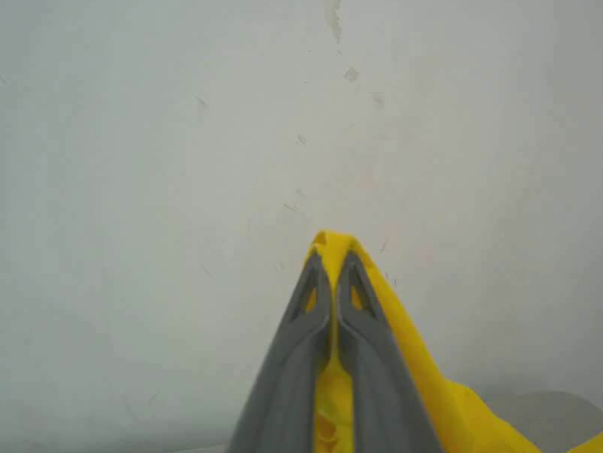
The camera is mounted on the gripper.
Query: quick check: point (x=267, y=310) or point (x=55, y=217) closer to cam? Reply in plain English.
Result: Going with point (x=55, y=217).
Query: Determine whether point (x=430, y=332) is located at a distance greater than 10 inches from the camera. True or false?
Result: true
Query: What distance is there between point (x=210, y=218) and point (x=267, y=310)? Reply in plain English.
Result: 6.5 inches or so.
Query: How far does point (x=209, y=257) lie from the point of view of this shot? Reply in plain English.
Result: Depth: 20.1 inches.
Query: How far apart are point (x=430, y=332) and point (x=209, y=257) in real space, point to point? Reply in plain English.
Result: Around 15.1 inches, point to point.
